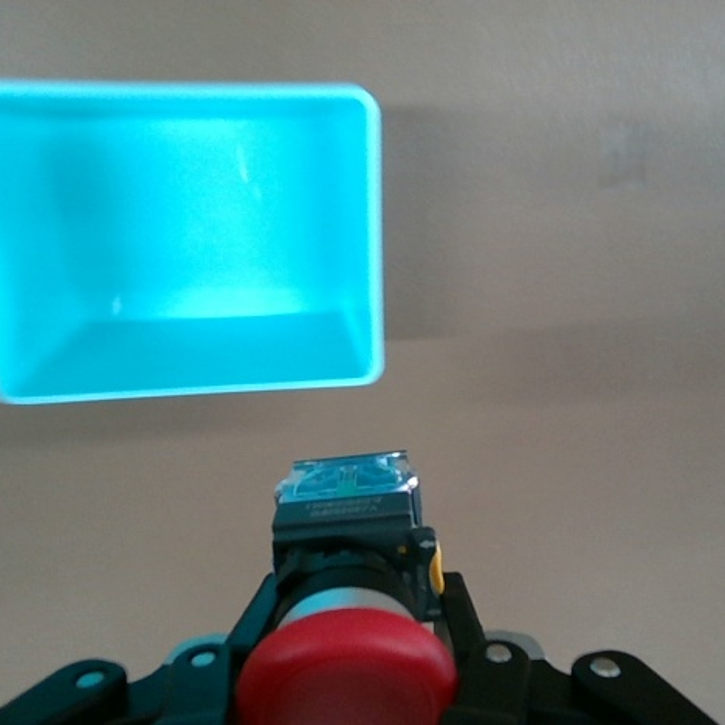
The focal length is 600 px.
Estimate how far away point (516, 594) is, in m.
0.393
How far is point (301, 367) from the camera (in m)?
0.246
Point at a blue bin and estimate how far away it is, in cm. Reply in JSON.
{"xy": [144, 240], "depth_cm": 27.2}
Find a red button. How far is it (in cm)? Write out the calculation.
Position in the image: (344, 674)
Endpoints: (240, 676), (456, 676)
Apparent span = 456 − 240 = 216 px
True span ≈ 3.6 cm
Distance = focal length × true span ÷ apparent span = 600 × 3.6 ÷ 216 = 10.0 cm
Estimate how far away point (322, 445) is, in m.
0.328
